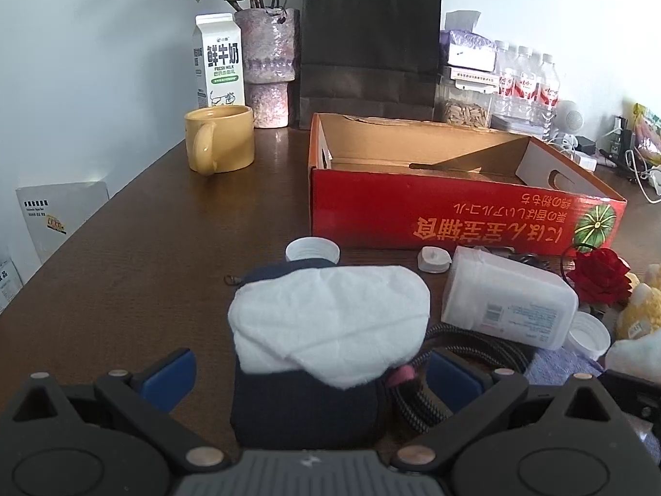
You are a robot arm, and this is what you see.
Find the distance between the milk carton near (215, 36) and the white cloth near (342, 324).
I get 568 mm.
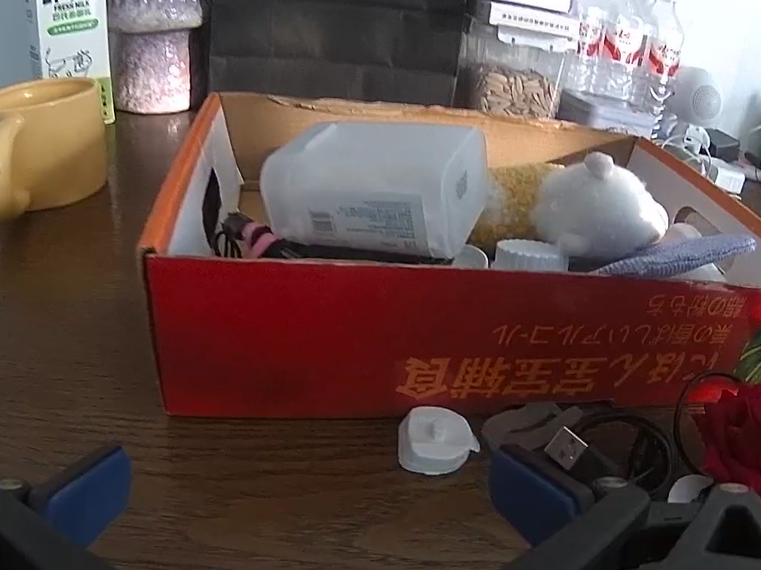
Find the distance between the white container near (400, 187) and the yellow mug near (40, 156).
I get 251 mm.
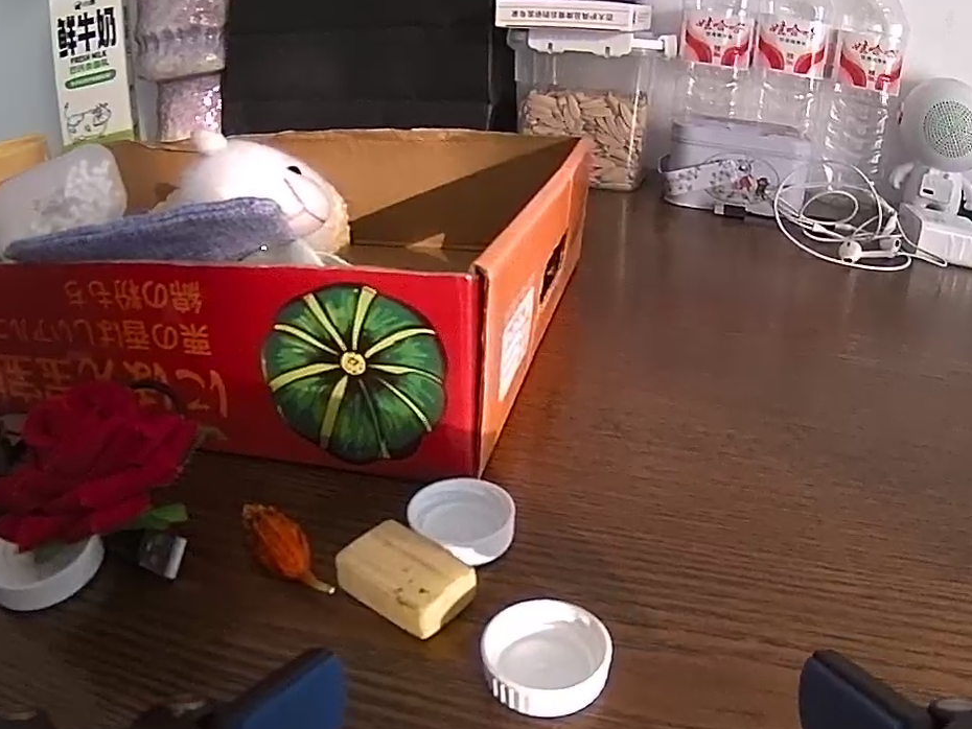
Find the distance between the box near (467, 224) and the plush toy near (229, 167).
I get 181 mm.
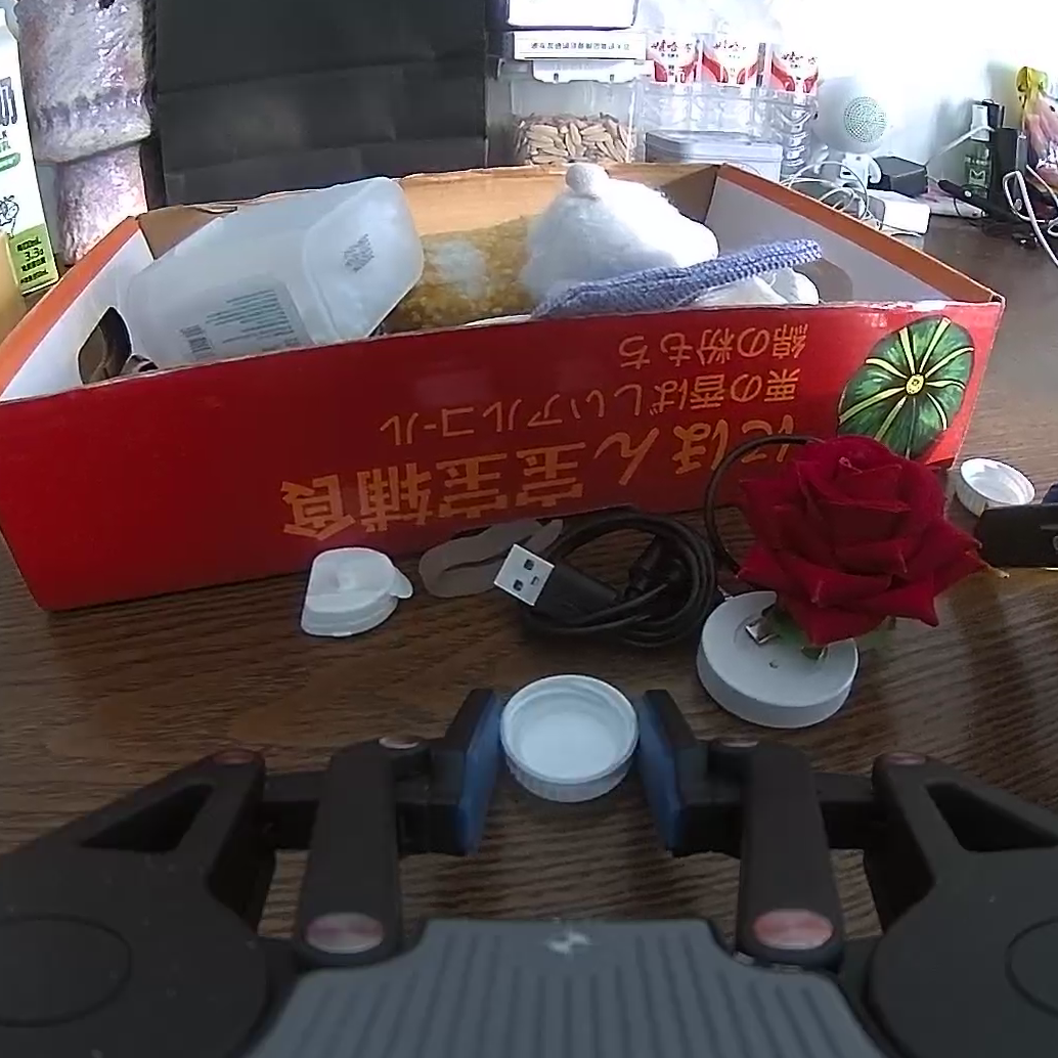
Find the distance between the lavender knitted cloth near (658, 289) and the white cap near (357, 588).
I get 113 mm.
